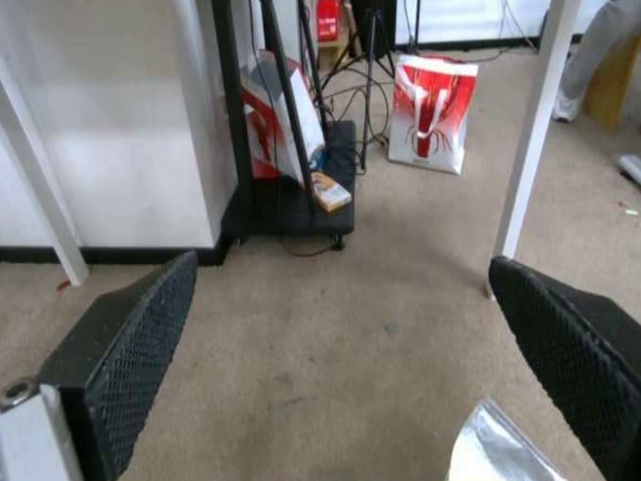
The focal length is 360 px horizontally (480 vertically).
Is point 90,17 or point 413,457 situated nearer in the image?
point 413,457

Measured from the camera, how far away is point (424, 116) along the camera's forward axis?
4.431 feet

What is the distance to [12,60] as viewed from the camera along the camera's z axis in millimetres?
866

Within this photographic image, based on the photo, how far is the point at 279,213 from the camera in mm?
1141

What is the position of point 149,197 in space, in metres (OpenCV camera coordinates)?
(-0.493, -0.093, 1.012)

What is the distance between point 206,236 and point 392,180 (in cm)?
73.1

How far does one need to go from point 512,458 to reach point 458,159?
1.130 m

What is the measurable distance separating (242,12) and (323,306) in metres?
0.826

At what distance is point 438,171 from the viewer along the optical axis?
144.4 cm

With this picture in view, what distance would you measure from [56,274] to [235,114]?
2.311 feet

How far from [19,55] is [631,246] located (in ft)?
5.627

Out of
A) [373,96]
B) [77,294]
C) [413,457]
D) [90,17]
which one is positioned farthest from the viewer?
[373,96]

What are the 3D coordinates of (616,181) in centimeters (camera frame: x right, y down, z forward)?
(108.3, -16.3, 132.0)

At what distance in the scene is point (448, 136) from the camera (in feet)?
4.456

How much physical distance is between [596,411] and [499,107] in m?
2.078

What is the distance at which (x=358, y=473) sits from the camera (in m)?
0.657

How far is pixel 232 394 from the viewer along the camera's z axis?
0.789m

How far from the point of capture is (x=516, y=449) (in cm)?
39.5

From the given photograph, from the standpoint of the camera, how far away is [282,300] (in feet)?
3.238

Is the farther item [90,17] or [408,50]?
[408,50]

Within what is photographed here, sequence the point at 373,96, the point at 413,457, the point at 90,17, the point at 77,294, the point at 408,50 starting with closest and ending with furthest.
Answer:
the point at 413,457, the point at 90,17, the point at 77,294, the point at 373,96, the point at 408,50

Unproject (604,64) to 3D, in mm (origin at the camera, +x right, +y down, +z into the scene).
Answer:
(1295, -606, 1653)
